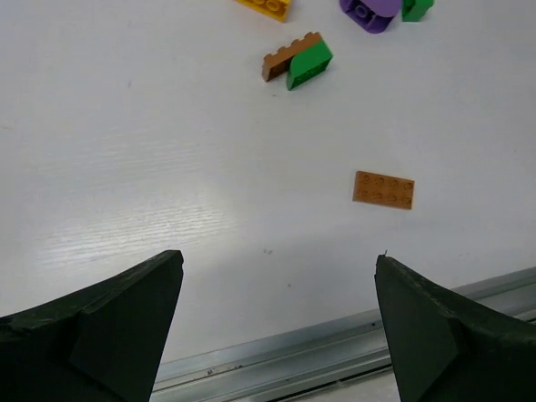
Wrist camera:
In order to align with the lego at [380, 190], should the arm translate left or right?
(a) right (b) left
(a)
How far is the lego at [380, 190] in front of your fingers, counting only the direction they point?
(a) 13.4 inches (b) 7.1 inches
(b)
Identify whether the green brick at [310, 63] is left or right of the gripper in the image.
(a) right (b) left
(a)
Along the line the hand is pointing, how far ahead of the fingertips does the green brick at [310, 63] lie?
(a) 6.4 inches (b) 4.2 inches (c) 10.0 inches
(c)
